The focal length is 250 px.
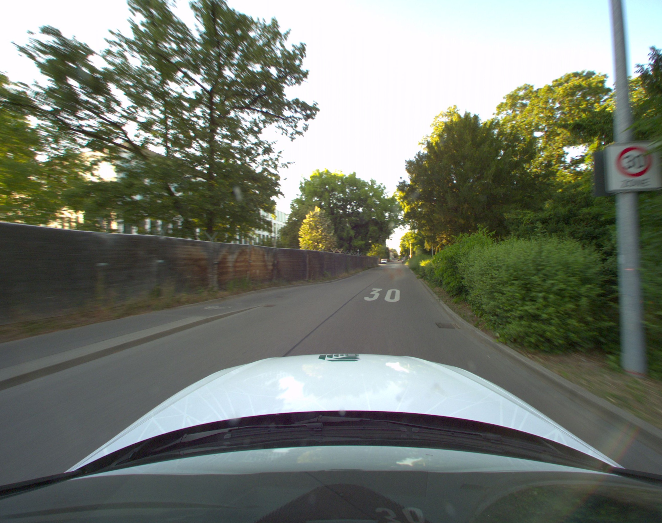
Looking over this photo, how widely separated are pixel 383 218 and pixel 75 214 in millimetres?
35752

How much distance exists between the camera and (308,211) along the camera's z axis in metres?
28.6

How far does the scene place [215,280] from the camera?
1059 centimetres

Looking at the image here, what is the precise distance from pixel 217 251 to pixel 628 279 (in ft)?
38.3

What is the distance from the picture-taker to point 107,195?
9.02 metres

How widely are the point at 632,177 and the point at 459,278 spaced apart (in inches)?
232

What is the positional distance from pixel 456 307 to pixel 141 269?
992cm

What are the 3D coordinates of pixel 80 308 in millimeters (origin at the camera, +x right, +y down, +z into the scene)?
(-6335, 1183, 6138)

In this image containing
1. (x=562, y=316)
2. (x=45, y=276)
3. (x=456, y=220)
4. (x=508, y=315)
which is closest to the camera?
(x=562, y=316)

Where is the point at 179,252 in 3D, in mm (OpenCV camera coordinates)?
(-5662, -260, 8978)

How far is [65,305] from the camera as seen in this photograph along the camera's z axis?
594cm

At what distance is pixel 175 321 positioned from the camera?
20.4 feet

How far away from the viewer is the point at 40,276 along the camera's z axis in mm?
5551

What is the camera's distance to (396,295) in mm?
10969

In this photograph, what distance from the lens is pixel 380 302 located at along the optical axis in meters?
9.03

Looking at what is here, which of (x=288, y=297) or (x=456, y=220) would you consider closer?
(x=288, y=297)

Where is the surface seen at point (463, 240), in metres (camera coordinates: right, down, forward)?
(4.90, -0.73, 9.46)

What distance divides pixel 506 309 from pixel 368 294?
658cm

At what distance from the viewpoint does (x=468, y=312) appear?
22.7ft

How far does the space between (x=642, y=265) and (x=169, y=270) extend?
11.3m

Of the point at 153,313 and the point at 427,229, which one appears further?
the point at 427,229

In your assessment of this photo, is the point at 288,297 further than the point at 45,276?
Yes

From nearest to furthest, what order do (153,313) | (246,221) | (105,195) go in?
(153,313) < (105,195) < (246,221)
